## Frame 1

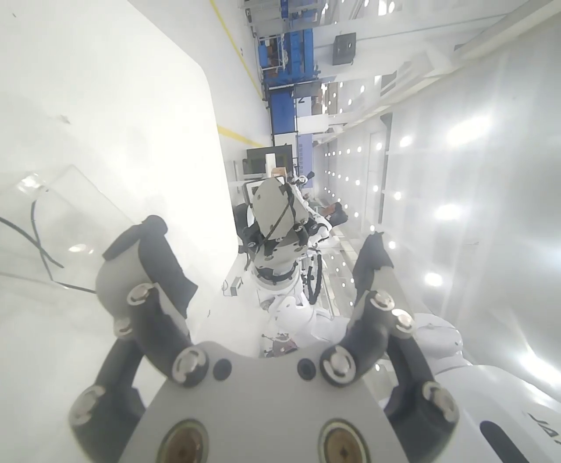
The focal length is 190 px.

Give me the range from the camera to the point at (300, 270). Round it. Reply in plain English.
From where the picture was taken, the point at (300, 270) is about 32 cm away.
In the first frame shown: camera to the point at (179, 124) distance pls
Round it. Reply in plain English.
Measured from the camera, the point at (179, 124) is 42 cm away.
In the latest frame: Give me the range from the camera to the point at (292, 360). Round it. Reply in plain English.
The estimated depth of the point at (292, 360) from the camera is 6 cm.
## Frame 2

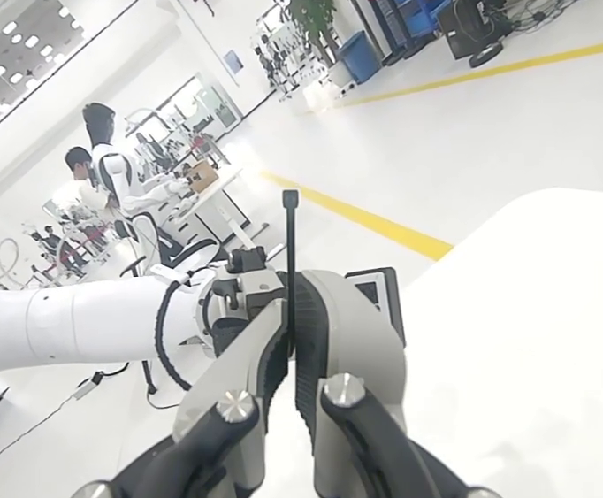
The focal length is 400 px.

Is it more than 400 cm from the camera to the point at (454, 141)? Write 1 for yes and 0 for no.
0
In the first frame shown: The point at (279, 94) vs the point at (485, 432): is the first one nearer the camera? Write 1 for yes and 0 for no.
0
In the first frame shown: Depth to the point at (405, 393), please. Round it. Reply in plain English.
The depth at the point at (405, 393) is 7 cm.
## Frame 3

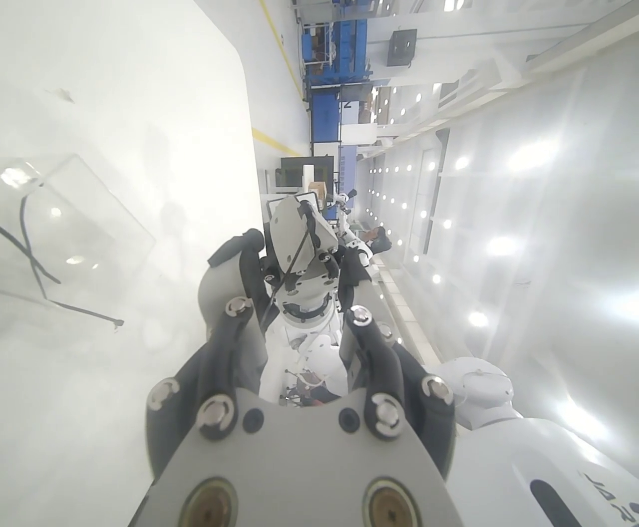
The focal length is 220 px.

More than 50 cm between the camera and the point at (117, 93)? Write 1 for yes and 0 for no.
0
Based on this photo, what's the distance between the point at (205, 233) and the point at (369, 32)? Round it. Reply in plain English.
Taking depth into account, the point at (205, 233) and the point at (369, 32) are 603 cm apart.
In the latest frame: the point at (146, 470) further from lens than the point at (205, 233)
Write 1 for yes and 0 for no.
0
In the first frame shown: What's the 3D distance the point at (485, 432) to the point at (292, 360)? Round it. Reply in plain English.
The actual distance between the point at (485, 432) and the point at (292, 360) is close to 42 cm.
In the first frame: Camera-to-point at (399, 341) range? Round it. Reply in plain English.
In camera coordinates, the point at (399, 341) has a depth of 7 cm.
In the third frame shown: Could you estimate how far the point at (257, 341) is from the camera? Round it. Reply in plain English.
The distance from the camera to the point at (257, 341) comes out to 9 cm.
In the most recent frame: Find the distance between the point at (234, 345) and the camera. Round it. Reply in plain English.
The camera sees the point at (234, 345) at a depth of 8 cm.
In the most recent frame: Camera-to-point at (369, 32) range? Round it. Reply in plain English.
The point at (369, 32) is at a depth of 430 cm.
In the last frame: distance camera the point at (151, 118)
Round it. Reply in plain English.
In camera coordinates, the point at (151, 118) has a depth of 27 cm.
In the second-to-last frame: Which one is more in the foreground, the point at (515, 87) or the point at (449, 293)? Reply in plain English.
In the comparison between the point at (515, 87) and the point at (449, 293), the closer to the camera is the point at (449, 293).
